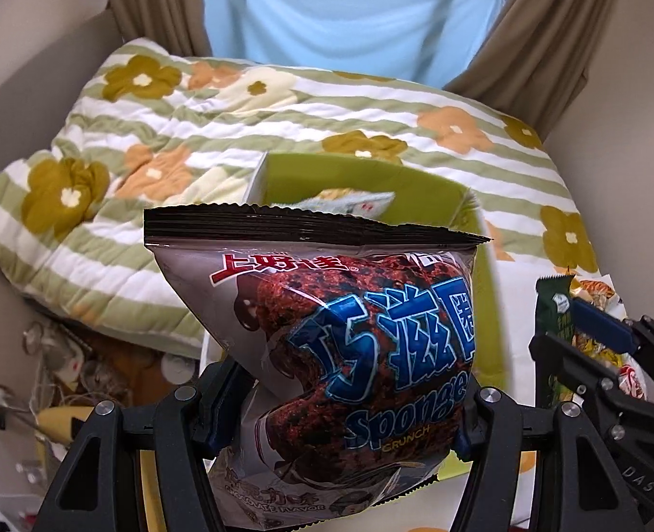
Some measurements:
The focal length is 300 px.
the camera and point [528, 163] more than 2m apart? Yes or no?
no
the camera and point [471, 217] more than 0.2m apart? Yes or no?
yes
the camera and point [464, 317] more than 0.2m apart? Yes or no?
no
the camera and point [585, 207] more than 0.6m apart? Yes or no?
yes
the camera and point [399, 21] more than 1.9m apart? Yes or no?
no
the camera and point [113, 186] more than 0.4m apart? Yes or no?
yes
